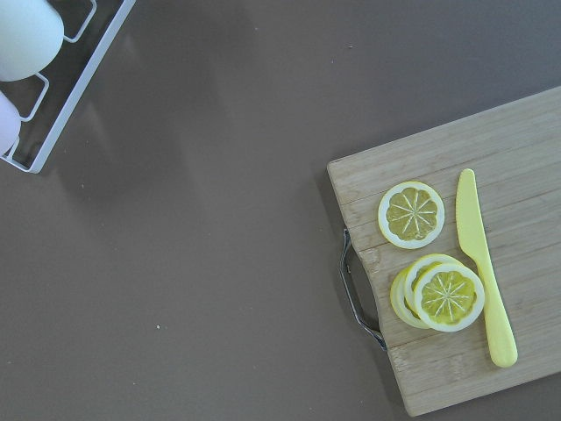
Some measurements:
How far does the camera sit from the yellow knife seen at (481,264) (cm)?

35.0

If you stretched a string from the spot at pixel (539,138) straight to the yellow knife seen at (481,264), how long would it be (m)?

0.123

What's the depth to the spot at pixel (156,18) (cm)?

39.1

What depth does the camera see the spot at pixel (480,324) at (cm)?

35.2

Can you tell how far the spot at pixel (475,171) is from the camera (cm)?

35.9

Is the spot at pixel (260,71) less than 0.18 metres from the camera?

No

